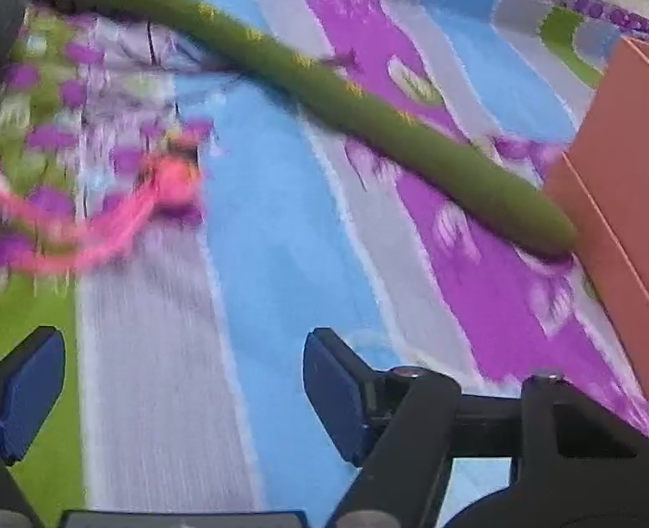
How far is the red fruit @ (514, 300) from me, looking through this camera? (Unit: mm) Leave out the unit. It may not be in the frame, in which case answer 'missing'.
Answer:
missing
How far from the spot at (102, 320) is the spot at (250, 378)? (Unit: mm) Leave out the unit.
Answer:
63
depth from camera for the spot at (42, 491)
(Unit: mm) Leave out the unit.
Answer:
184
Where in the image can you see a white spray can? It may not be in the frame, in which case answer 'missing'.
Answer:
missing
